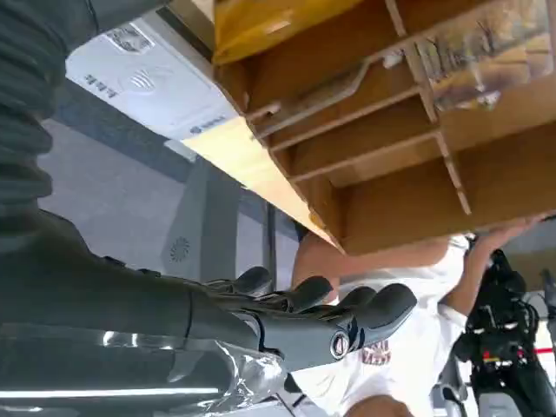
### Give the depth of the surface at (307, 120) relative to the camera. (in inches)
About 9.2 inches

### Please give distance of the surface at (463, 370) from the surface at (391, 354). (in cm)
About 127.9 centimeters

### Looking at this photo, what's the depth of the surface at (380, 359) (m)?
About 0.813 meters

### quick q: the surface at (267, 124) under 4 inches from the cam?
No

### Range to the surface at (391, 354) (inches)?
About 32.2 inches

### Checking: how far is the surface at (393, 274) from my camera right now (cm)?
About 82.9 centimeters

